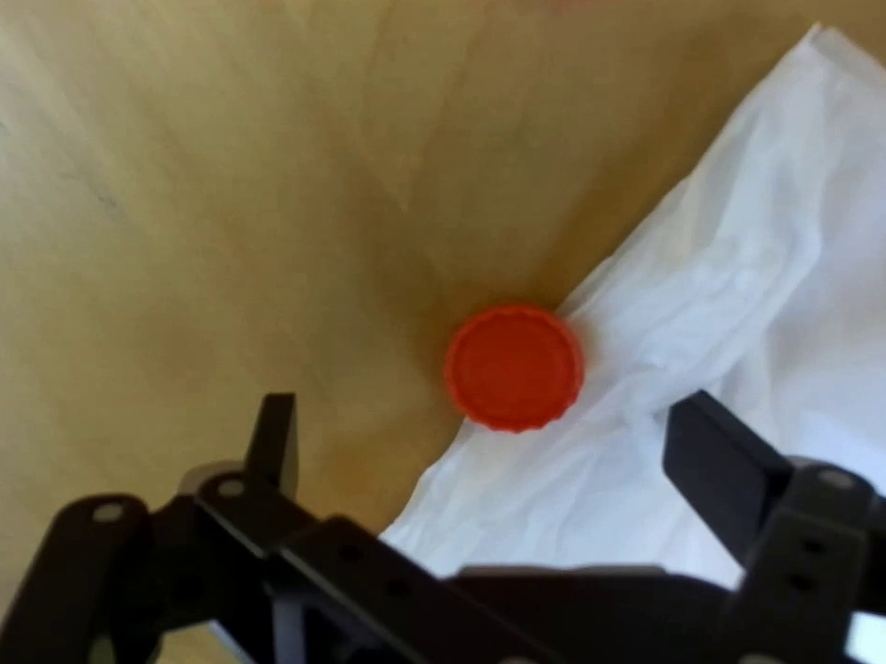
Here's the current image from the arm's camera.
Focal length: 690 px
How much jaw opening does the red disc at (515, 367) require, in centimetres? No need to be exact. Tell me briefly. For the red disc at (515, 367), the width is 3 cm.
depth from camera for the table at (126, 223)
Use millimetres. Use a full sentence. Along the camera's viewing axis, the table at (126, 223) is 153 mm out.
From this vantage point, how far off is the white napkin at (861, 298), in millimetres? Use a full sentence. From the viewpoint of this photo, the white napkin at (861, 298) is 159 mm away.
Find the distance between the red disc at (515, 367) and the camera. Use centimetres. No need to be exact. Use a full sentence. The red disc at (515, 367) appears at a camera distance of 16 cm.
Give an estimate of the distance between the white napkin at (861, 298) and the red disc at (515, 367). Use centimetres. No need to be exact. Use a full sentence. The red disc at (515, 367) lies at a distance from the white napkin at (861, 298) of about 8 cm.
